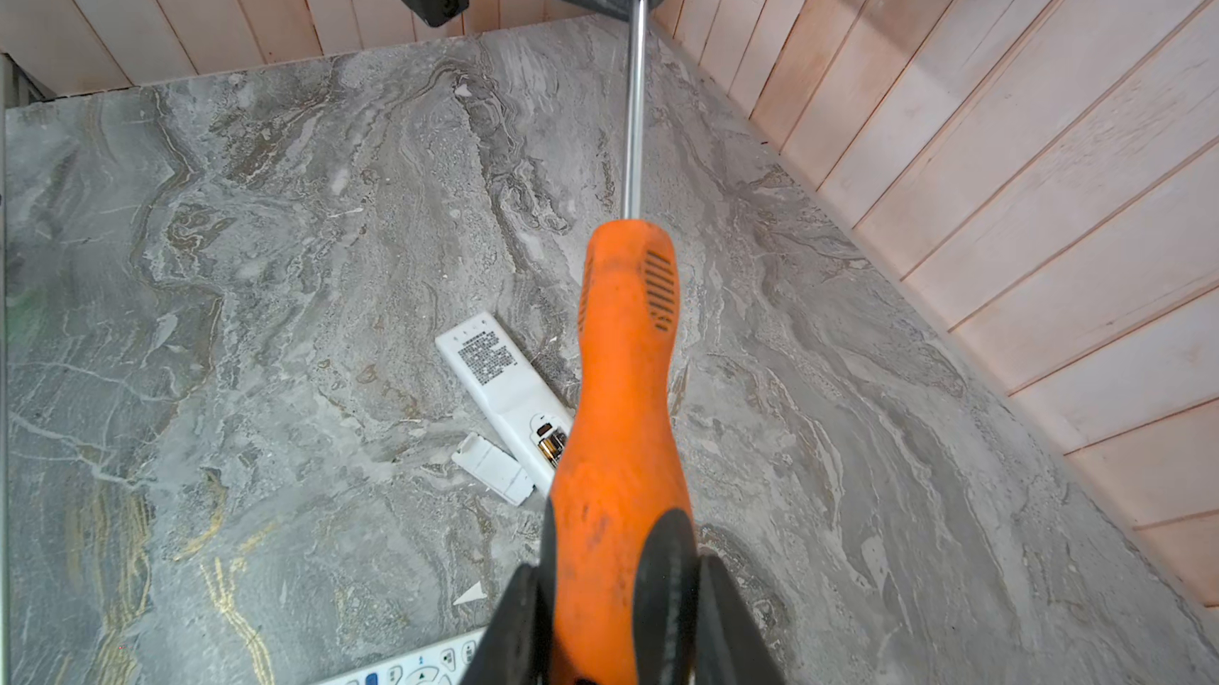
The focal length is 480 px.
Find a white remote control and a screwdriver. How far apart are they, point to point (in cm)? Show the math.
White remote control: pixel (530, 420), depth: about 34.7 cm
Screwdriver: pixel (620, 547), depth: about 7.8 cm
Difference in the image plane: about 6.9 cm
Depth difference = 34.7 - 7.8 = 26.9 cm
Straight-line distance = sqrt(difference in the image plane^2 + depth difference^2) = sqrt(6.9^2 + 26.9^2) = 27.8 cm
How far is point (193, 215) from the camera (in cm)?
41.1
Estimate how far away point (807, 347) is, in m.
0.45
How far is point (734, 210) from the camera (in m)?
0.52
